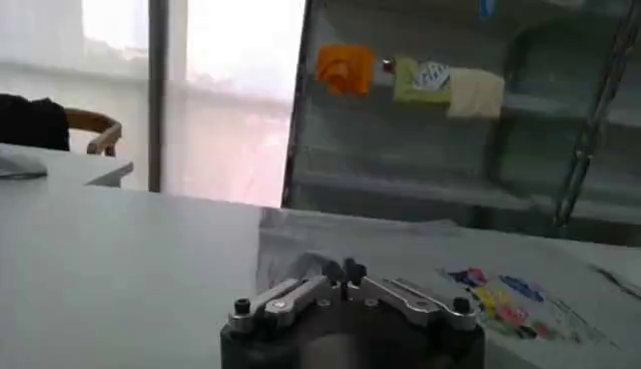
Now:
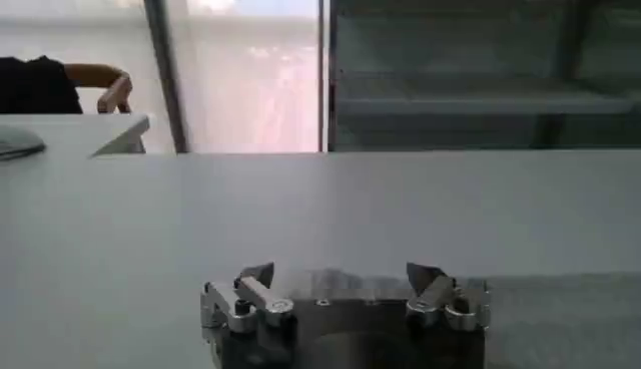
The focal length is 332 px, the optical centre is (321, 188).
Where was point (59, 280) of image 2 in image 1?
[54, 256]
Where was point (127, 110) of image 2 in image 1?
[113, 155]
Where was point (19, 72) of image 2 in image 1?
[21, 109]
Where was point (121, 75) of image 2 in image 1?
[114, 124]
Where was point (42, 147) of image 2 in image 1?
[45, 173]
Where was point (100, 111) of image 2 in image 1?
[89, 152]
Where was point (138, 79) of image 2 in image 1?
[128, 130]
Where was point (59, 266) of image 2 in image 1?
[54, 249]
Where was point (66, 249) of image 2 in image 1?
[60, 240]
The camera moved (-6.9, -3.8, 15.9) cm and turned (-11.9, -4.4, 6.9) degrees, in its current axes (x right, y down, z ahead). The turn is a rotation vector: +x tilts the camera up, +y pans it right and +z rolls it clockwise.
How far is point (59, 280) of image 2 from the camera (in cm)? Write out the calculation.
Match in image 1: (54, 256)
Lens distortion: small
Without the rotation = (54, 256) rotated by (11.9, 4.4, -6.9) degrees = (105, 212)
Disparity in y = 212 - 280 = -68 px
Pixels from centre = 212 - 188 = 24 px
Depth = (focal length * move down - pixels from centre * move ahead) / disparity = (332 * (-3.8) - 24 * 15.9) / (-68) = (-1261.6 - 381.6) / (-68) = -1643.2 / (-68) = 24.2 cm
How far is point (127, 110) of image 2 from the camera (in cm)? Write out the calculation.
Match in image 1: (113, 155)
Lens distortion: small
Without the rotation = (113, 155) rotated by (11.9, 4.4, -6.9) degrees = (134, 110)
Disparity in x = 134 - 127 = 7 px, too small to triangulate
Depth: about 120.4 cm
